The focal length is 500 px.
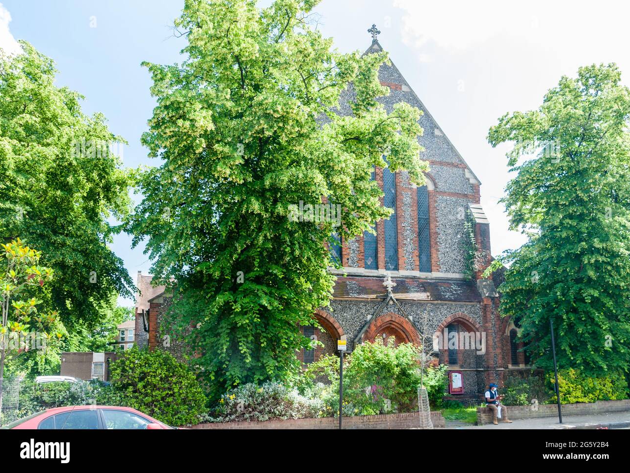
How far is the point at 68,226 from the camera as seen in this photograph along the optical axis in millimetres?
18975

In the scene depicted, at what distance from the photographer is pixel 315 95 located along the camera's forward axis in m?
15.6

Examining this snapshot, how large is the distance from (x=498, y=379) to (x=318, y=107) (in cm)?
1442

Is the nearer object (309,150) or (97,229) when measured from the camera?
(309,150)

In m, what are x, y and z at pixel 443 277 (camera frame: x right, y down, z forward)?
(5.98, 1.92, 23.13)

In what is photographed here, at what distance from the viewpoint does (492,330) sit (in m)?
22.3

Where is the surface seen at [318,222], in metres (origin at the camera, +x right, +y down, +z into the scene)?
(0.10, -0.42, 14.83)

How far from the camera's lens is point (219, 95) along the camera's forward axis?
1342 centimetres

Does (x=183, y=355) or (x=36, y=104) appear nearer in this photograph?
(x=183, y=355)

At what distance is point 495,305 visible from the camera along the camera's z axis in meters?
22.6

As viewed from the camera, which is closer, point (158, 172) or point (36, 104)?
point (158, 172)

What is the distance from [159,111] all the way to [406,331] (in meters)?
13.4

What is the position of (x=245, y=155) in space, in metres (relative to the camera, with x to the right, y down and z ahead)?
(-2.00, -2.31, 14.22)

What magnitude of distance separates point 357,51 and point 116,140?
451 inches

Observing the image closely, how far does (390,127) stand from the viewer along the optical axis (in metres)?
15.8

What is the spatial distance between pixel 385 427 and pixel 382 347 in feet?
8.00

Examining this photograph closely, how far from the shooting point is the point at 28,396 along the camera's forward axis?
14632 millimetres

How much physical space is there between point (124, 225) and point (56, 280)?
449 cm

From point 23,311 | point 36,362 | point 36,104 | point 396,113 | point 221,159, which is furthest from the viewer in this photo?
point 36,362

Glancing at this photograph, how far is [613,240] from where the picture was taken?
17808 mm

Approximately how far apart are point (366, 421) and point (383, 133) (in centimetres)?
876

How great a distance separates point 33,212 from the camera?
18.5 meters

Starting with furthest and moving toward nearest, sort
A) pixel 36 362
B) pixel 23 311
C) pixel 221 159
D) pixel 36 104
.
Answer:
pixel 36 362 → pixel 36 104 → pixel 221 159 → pixel 23 311
